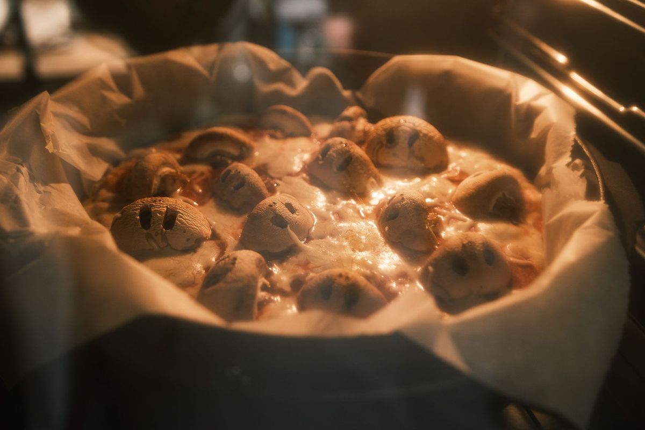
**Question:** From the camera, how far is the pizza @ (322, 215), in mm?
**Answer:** 369 mm

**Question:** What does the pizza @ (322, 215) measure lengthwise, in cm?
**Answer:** 23.0 cm

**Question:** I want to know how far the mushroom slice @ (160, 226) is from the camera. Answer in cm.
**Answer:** 34.0 cm

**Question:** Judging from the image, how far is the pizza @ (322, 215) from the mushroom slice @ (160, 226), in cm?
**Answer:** 8.3 cm

